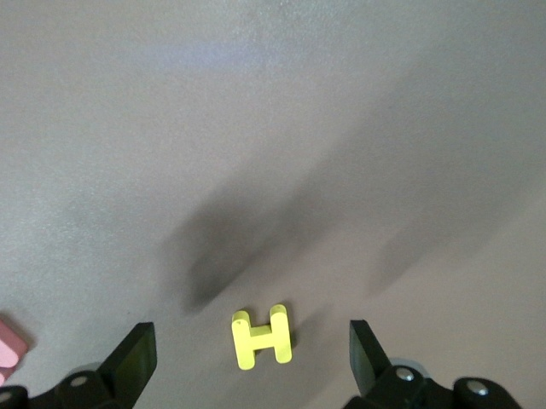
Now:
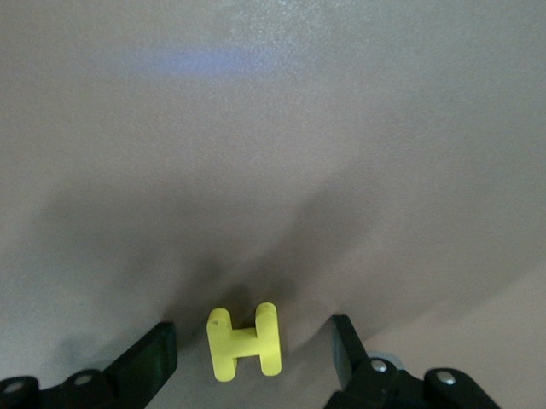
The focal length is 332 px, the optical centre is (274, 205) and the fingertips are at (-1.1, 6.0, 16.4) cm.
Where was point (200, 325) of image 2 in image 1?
[225, 325]
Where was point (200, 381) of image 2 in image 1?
[225, 370]
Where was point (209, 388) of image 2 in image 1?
[233, 375]
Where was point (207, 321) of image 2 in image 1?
[232, 321]
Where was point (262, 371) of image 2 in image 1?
[276, 359]
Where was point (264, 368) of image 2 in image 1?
[278, 357]
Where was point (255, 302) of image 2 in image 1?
[269, 303]
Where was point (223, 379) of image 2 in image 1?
[245, 367]
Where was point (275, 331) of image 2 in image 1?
[286, 327]
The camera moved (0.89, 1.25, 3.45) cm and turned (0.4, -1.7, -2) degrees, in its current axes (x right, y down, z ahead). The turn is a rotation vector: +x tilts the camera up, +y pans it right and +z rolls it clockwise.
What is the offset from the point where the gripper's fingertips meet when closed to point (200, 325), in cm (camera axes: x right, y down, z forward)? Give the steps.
Match in image 1: (225, 325)
Lens distortion: small
Corrected for the turn = (225, 325) rotated by (-0.4, 1.7, 2) degrees = (231, 326)
Disparity in x = 231 - 200 = 31 px
Pixels from centre = 231 - 274 = -43 px
Depth = (focal length * move right - pixels from centre * move ahead) / disparity = (332 * 0.89 - (-43) * 3.45) / 31 = (295.48 - (-148.35)) / 31 = 443.83 / 31 = 14.3 cm
Right of the camera = (x - centre x) * depth / focal length = (200 - 274) * 14.3 / 332 = -3.2 cm
Down from the camera = (y - centre y) * depth / focal length = (325 - 205) * 14.3 / 332 = 5.2 cm
Offset = (right, down, depth) - fingertips = (-3.2, 5.2, 14.3) - (-1.1, 6.0, 16.4) = (-2.1, -0.8, -2.1) cm
Between the fingers? maybe
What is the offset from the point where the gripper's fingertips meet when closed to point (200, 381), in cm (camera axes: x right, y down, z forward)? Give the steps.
Match in image 1: (225, 370)
Lens distortion: small
Corrected for the turn = (225, 370) rotated by (-0.4, 1.7, 2) degrees = (229, 371)
Disparity in x = 229 - 200 = 29 px
Pixels from centre = 229 - 274 = -45 px
Depth = (focal length * move right - pixels from centre * move ahead) / disparity = (332 * 0.89 - (-45) * 3.45) / 29 = (295.48 - (-155.25)) / 29 = 450.73 / 29 = 15.5 cm
Right of the camera = (x - centre x) * depth / focal length = (200 - 274) * 15.5 / 332 = -3.5 cm
Down from the camera = (y - centre y) * depth / focal length = (381 - 205) * 15.5 / 332 = 8.2 cm
Offset = (right, down, depth) - fingertips = (-3.5, 8.2, 15.5) - (-1.1, 6.0, 16.4) = (-2.4, 2.2, -0.9) cm
Between the fingers? no
